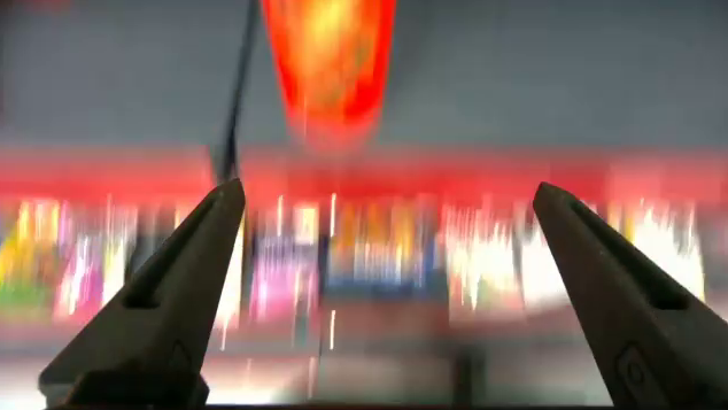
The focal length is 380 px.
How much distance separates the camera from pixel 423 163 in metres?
0.230

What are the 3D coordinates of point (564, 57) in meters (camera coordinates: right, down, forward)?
(0.147, -0.108, 0.279)

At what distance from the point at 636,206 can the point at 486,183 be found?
0.107m

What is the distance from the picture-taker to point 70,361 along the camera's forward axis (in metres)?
0.066

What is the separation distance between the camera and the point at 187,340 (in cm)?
8.5

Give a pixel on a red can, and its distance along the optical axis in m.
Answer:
[330,55], 0.181 m

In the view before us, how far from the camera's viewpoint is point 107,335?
2.79 inches

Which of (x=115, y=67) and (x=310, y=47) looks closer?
(x=310, y=47)

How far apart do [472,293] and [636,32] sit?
0.244m

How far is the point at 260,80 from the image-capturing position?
25.8 cm

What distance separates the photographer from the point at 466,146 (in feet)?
0.777

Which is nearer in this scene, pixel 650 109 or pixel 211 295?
pixel 211 295

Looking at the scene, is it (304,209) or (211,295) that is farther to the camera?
(304,209)

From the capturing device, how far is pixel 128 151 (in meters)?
0.229

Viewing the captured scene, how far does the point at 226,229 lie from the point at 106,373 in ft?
0.171

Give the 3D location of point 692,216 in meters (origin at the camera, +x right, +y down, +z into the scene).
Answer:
(0.224, 0.008, 0.258)

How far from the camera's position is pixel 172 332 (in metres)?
0.078

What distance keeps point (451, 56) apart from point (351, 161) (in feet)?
0.386
